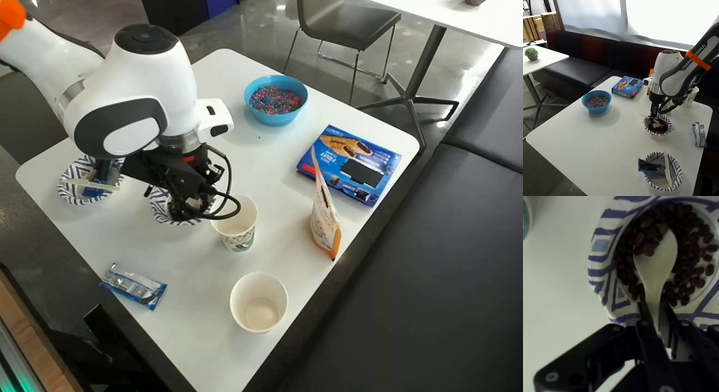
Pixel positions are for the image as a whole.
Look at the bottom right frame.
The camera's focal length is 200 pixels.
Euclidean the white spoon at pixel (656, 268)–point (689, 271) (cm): 3.9
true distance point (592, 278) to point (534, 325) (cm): 9.9
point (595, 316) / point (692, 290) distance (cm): 9.8
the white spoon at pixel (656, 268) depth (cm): 16.6
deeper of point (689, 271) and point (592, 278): point (689, 271)
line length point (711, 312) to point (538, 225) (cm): 16.8
